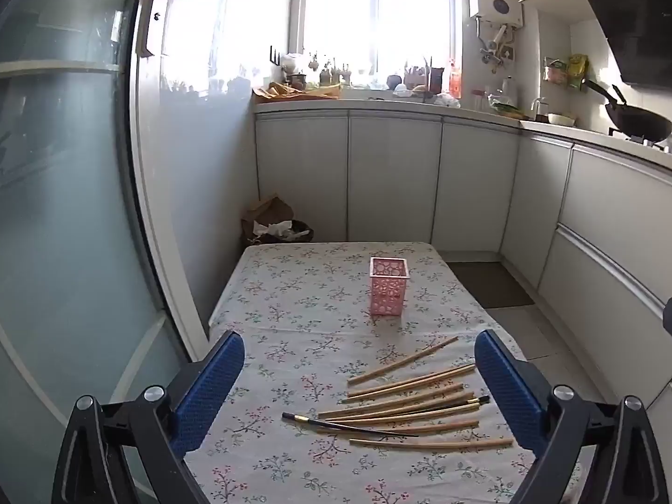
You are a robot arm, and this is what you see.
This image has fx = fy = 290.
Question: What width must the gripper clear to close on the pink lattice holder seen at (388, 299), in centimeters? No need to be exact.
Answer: Just about 7 centimeters.

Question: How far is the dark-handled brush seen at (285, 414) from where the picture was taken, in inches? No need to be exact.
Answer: Roughly 14 inches from the viewpoint.

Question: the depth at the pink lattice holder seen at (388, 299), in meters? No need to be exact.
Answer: It's 0.58 meters away.

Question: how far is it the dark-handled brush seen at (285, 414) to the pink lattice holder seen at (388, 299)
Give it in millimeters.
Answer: 309 millimeters or so.

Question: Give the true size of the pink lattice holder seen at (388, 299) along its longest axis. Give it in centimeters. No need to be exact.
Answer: Maybe 12 centimeters.

